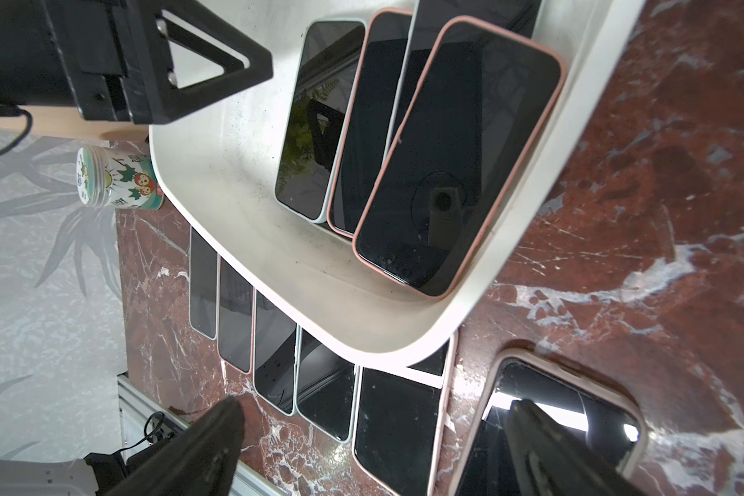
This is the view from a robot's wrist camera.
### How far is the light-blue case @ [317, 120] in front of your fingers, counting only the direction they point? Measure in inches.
The forward distance from the fingertips along the tool axis to the light-blue case @ [317, 120] is 7.7 in.

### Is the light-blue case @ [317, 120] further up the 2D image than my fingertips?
Yes.

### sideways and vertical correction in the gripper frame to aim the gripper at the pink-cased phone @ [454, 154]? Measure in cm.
Aligning the claw with the pink-cased phone @ [454, 154] in the gripper frame takes 4.7 cm to the right and 6.0 cm up.

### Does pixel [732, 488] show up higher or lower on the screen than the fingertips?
Pixel [732, 488] is lower in the picture.

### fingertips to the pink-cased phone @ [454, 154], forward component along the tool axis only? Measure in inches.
For the fingertips to be even with the pink-cased phone @ [454, 154], the arm must advance 4.5 in.

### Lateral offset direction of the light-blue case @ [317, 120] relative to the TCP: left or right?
The light-blue case @ [317, 120] lies to the gripper's left.

